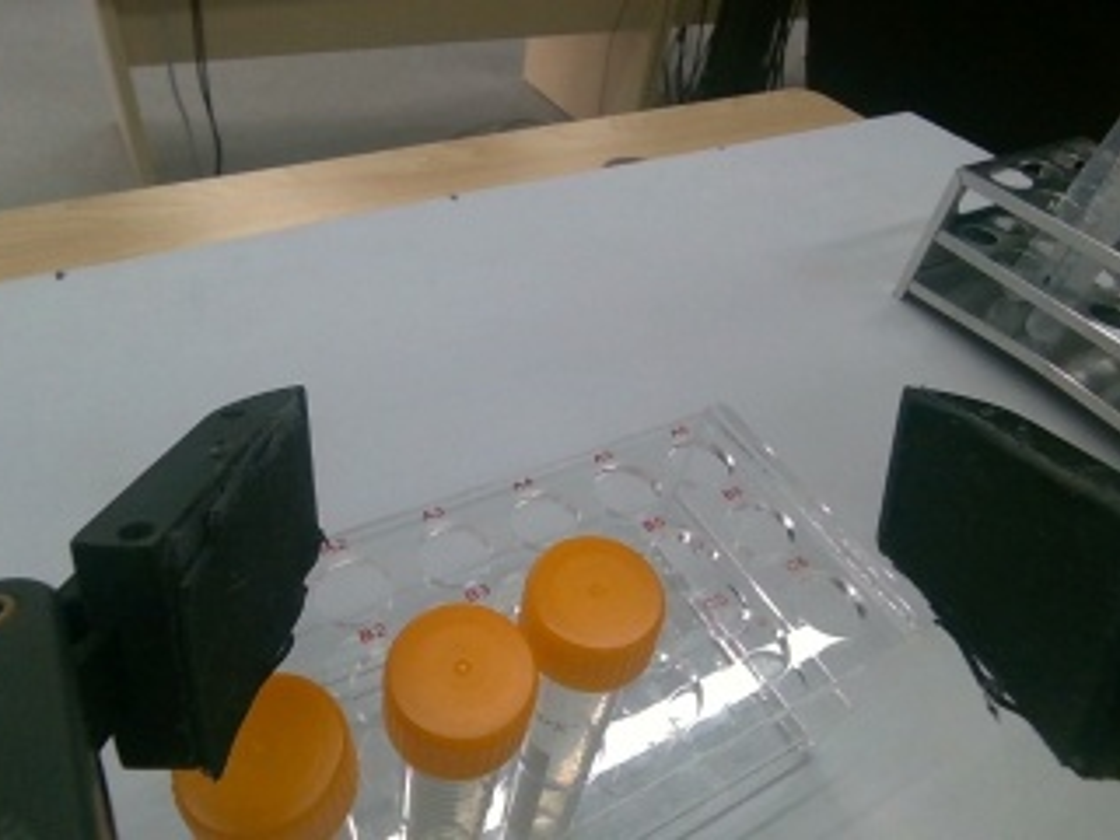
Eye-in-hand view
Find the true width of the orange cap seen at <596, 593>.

I'd estimate 0.020 m.

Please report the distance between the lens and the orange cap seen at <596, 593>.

0.110 m.

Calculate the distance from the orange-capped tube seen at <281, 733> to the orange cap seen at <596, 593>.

Close to 0.047 m.

